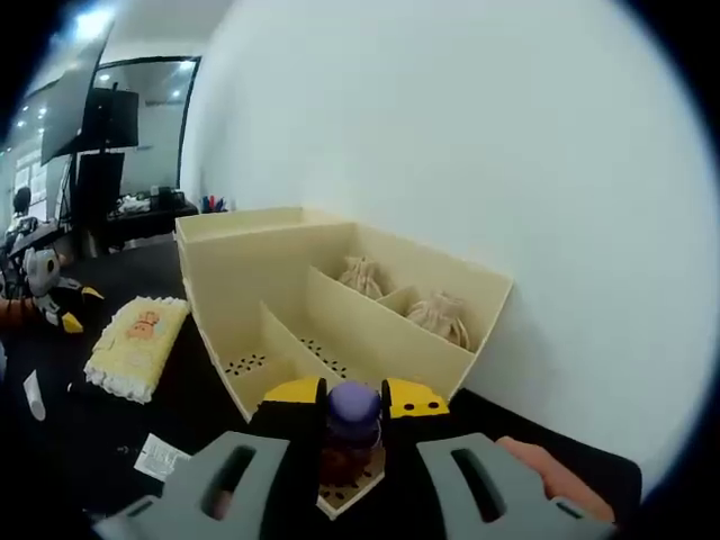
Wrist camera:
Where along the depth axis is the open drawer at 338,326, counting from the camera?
approximately 26.0 cm
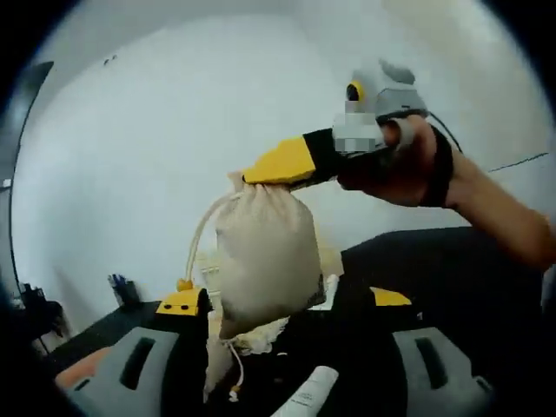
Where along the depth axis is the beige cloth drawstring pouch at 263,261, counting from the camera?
approximately 10.4 cm
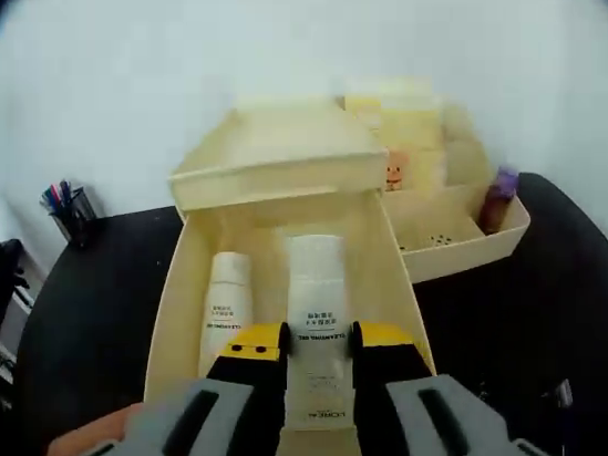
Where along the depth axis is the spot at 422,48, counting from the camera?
approximately 22.9 cm
